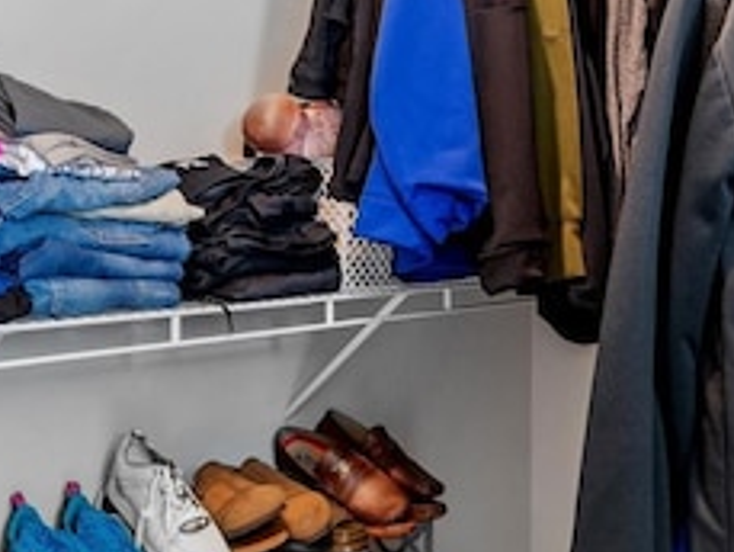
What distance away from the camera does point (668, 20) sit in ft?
2.95

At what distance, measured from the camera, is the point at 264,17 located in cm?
177

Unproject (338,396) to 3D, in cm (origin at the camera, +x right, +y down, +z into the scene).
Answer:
(-8, 26, 197)

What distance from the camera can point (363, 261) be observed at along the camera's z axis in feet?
5.23

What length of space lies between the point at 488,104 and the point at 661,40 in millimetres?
497

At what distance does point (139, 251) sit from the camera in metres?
1.25

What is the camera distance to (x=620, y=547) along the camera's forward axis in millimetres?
864

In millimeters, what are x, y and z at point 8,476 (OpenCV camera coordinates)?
(-599, 332, 1407)

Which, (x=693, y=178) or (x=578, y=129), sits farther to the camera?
(x=578, y=129)

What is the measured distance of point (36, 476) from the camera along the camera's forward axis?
1447 millimetres

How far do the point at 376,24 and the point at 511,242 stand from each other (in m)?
0.42

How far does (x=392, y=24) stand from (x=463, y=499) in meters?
1.34

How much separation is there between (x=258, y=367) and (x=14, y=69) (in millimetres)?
766

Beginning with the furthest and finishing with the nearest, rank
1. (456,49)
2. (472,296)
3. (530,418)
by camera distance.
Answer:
(530,418)
(472,296)
(456,49)

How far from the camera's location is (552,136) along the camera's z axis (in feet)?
4.81

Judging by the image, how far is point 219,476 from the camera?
1.63 m

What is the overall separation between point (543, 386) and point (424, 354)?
19.2 inches

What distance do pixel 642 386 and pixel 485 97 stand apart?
0.64m

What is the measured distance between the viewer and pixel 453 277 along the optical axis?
166 centimetres

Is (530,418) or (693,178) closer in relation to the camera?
(693,178)

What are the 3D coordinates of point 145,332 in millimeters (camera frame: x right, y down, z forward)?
(-385, 95, 1480)

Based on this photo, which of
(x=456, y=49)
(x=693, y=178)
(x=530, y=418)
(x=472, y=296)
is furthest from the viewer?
(x=530, y=418)

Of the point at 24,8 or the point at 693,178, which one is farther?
the point at 24,8
